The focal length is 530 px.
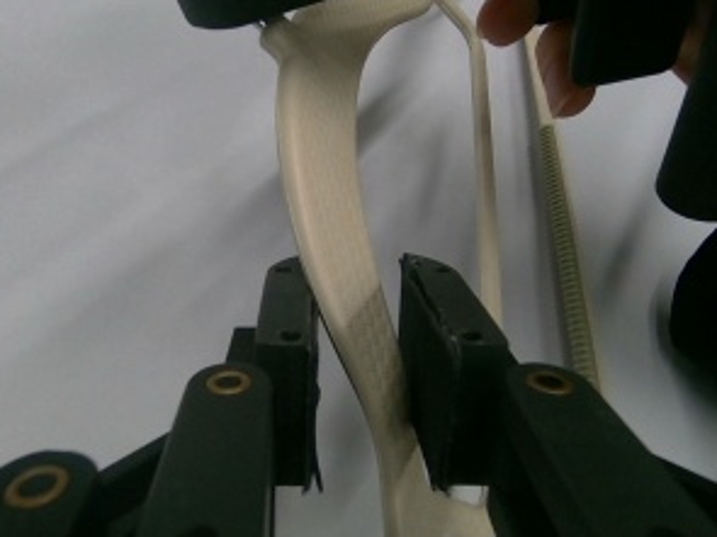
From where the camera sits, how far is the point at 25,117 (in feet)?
0.439

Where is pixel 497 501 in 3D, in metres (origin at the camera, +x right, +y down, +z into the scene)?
(0.019, 0.032, 0.074)

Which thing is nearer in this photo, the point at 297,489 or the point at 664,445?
the point at 297,489

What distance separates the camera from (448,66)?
221 millimetres

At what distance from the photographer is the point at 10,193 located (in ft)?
0.402

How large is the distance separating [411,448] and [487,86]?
174mm

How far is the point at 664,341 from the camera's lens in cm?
18.6

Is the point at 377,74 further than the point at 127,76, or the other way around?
the point at 377,74

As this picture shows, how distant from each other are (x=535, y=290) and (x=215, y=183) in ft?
0.348

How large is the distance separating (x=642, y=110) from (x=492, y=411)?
0.236 meters

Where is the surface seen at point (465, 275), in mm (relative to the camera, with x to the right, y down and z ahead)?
(33, 2, 168)

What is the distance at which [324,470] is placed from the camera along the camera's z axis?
122 mm

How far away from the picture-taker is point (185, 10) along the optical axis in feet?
0.275

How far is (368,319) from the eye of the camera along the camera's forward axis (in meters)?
0.088

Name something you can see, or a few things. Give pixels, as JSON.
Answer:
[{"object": "hanger", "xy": [339, 222]}]

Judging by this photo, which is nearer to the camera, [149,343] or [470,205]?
[149,343]

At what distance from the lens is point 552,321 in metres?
0.172

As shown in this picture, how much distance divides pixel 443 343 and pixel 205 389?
3.4 centimetres
